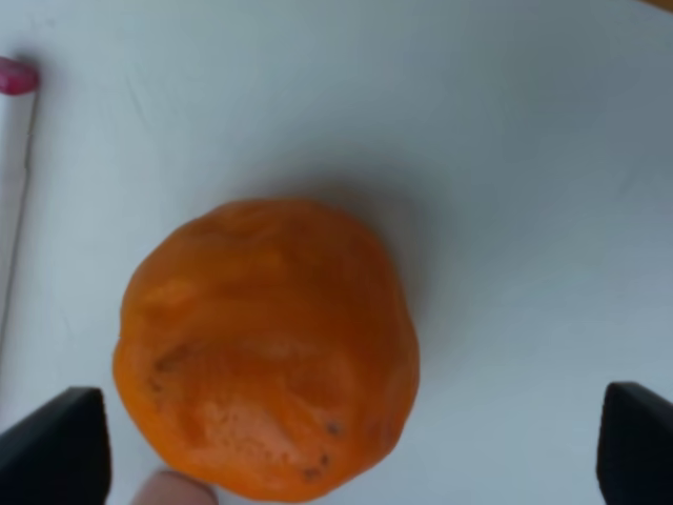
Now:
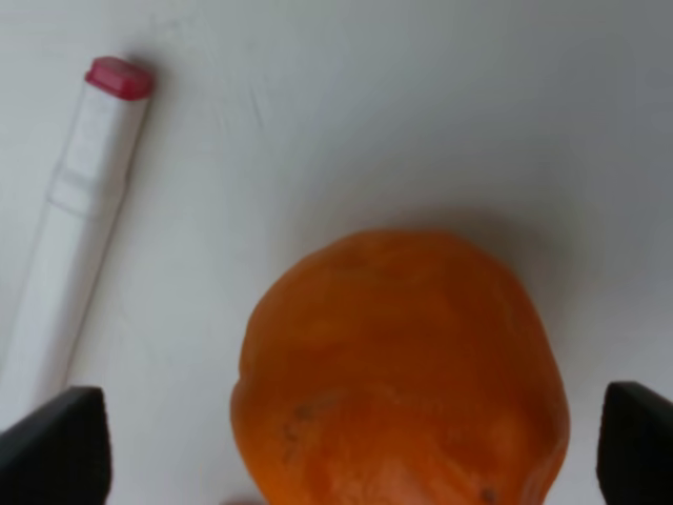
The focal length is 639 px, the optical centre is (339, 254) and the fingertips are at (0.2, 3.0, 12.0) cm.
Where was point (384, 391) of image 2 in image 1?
[233, 340]
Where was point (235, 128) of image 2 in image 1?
[118, 116]
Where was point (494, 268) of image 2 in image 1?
[346, 226]
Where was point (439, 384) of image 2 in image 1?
[281, 331]
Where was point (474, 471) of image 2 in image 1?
[319, 407]
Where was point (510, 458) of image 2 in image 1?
[351, 393]
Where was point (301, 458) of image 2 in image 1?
[170, 406]
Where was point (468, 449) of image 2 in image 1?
[312, 388]
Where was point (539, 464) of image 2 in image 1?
[381, 398]
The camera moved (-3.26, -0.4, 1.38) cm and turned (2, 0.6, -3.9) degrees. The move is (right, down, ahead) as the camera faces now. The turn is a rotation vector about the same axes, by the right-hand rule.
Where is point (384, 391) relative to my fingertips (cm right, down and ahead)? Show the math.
Same point in image 1: (233, 340)
Lens distortion: small
Without the rotation = (233, 340) rotated by (-2, -0.6, 3.9) degrees = (219, 355)
Parallax in x = 219 − 384 = -165 px
Pixels from centre = 219 − 339 = -120 px
Depth = (focal length × move right − pixels from centre × move ahead) / parallax = (639 × (-3.26) − (-120) × 1.38) / (-165) = (-2083.14 − (-165.6)) / (-165) = -1917.54 / (-165) = 11.6 cm
Right of the camera = (x − centre x) × depth / focal length = (384 − 339) × 11.6 / 639 = 0.8 cm
Down from the camera = (y − centre y) × depth / focal length = (391 − 254) × 11.6 / 639 = 2.5 cm
Offset = (right, down, depth) − fingertips = (0.8, 2.5, 11.6) − (0.2, 3.0, 12.0) = (0.6, -0.5, -0.4) cm
Between the fingers? yes
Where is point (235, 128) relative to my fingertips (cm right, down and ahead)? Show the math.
Same point in image 1: (118, 116)
Lens distortion: small
Without the rotation = (118, 116) rotated by (-2, -0.6, 3.9) degrees = (121, 124)
Parallax in x = 121 − 235 = -114 px
Pixels from centre = 121 − 339 = -218 px
Depth = (focal length × move right − pixels from centre × move ahead) / parallax = (639 × (-3.26) − (-218) × 1.38) / (-114) = (-2083.14 − (-300.84)) / (-114) = -1782.3 / (-114) = 15.6 cm
Right of the camera = (x − centre x) × depth / focal length = (235 − 339) × 15.6 / 639 = -2.5 cm
Down from the camera = (y − centre y) × depth / focal length = (128 − 254) × 15.6 / 639 = -3.1 cm
Offset = (right, down, depth) − fingertips = (-2.5, -3.1, 15.6) − (0.2, 3.0, 12.0) = (-2.7, -6.1, 3.6) cm
Between the fingers? no
